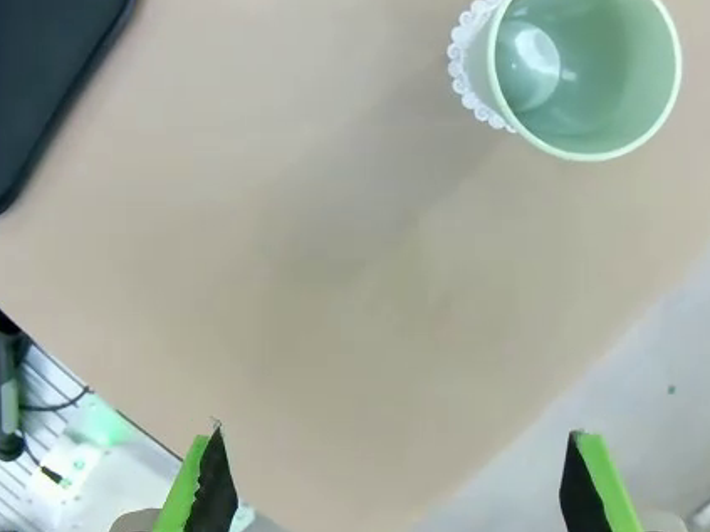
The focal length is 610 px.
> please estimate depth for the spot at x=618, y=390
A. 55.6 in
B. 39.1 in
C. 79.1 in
A
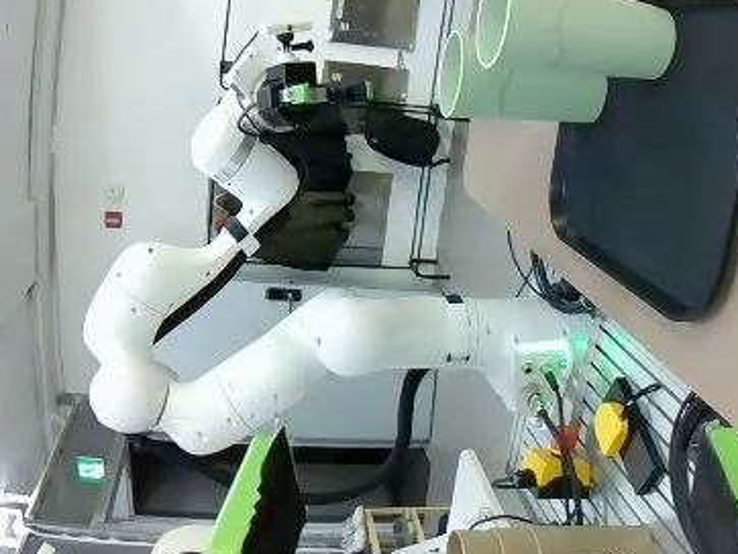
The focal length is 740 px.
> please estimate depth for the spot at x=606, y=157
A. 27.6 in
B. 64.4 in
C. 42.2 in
A
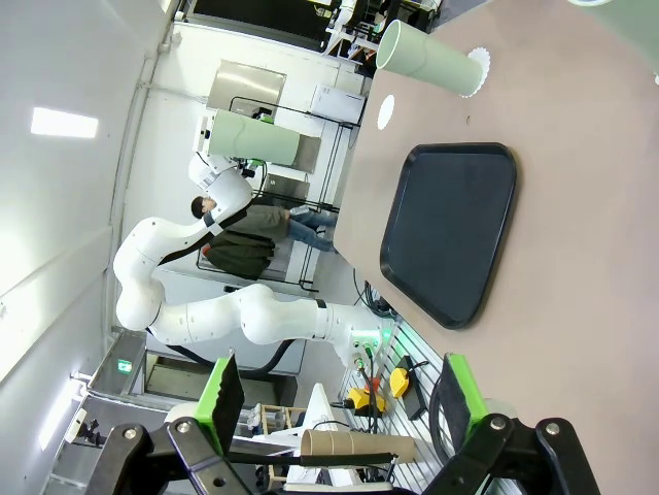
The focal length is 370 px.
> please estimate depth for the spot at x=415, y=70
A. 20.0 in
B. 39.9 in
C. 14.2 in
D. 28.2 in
A
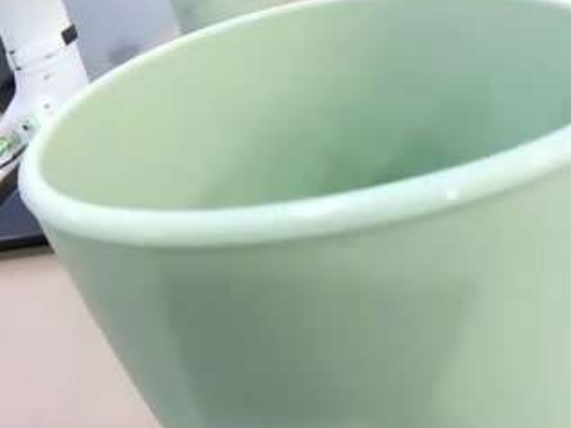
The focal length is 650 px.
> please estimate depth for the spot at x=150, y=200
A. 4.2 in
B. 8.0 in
A
